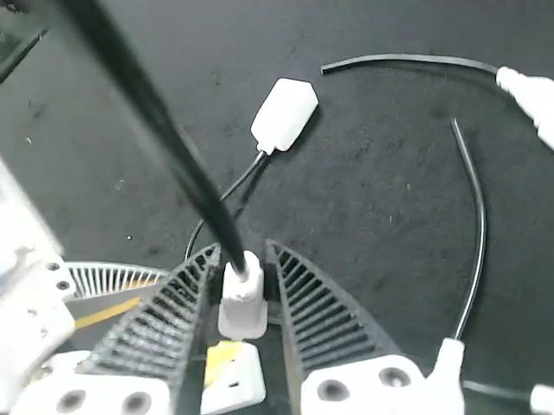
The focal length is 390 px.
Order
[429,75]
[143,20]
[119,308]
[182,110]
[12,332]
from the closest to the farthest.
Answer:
1. [12,332]
2. [119,308]
3. [429,75]
4. [182,110]
5. [143,20]

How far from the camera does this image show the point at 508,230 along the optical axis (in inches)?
7.92

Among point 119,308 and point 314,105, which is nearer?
point 119,308

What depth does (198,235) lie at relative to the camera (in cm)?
28.4

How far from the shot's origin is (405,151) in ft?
0.812

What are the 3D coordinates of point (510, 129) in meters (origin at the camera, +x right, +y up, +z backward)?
(0.137, 0.042, -0.226)

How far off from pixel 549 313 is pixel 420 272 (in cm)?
5.8

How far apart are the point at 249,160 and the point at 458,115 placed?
0.477 feet

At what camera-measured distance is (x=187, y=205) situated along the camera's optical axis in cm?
30.4

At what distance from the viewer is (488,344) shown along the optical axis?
0.181 metres

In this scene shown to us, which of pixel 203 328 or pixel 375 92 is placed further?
pixel 375 92

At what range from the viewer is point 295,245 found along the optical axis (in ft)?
0.812

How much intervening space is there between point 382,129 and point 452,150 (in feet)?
0.156

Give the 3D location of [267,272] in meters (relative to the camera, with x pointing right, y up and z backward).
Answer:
(-0.002, -0.022, -0.121)

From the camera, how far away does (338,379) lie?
0.250 feet

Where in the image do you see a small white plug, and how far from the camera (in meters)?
[241,308], 0.117 meters

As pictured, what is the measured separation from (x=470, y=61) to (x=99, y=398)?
27.6 cm

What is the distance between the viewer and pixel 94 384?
7.4cm
